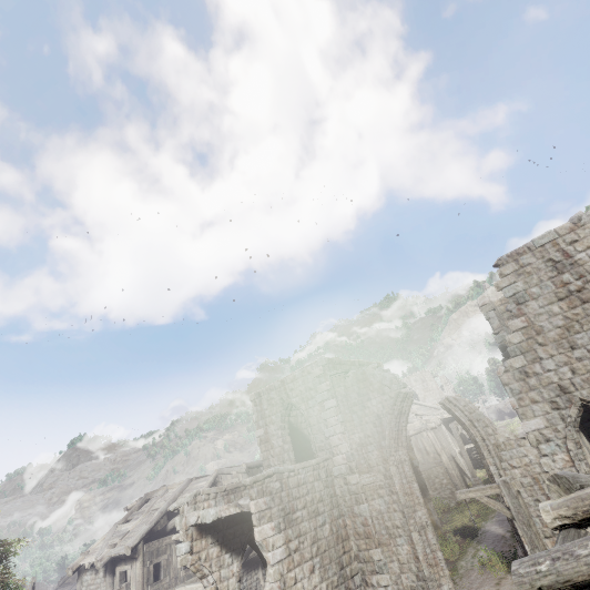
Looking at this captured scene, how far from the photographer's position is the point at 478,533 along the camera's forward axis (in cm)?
1799

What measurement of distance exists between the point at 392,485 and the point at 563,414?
23.6 feet

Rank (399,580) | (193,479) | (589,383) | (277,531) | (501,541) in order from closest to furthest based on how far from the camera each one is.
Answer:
(589,383) < (277,531) < (399,580) < (501,541) < (193,479)

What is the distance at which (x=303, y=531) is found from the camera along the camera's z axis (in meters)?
13.8

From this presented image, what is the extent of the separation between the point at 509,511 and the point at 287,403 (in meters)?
12.2

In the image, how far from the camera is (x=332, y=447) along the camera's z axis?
660 inches

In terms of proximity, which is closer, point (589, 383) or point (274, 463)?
point (589, 383)

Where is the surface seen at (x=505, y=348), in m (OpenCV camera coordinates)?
(9.68, 2.51, 16.03)

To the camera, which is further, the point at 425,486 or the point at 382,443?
the point at 425,486

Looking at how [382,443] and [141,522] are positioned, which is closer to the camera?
[382,443]

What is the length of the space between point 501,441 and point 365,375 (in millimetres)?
6059

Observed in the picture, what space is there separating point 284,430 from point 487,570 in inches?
411

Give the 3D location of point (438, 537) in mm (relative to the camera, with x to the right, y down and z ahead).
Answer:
(7266, 12249, 17617)

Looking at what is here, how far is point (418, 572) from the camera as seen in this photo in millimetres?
13611

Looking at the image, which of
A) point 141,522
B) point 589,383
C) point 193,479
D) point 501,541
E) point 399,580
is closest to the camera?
point 589,383

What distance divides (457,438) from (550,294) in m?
16.0

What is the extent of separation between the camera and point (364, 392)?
1667cm

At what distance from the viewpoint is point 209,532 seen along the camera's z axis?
14.5m

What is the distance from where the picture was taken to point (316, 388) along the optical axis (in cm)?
1806

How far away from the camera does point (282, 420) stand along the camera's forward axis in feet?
63.0

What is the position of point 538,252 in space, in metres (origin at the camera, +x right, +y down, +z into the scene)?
(9.10, -1.56, 13.00)

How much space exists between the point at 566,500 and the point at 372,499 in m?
11.0

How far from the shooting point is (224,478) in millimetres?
24725
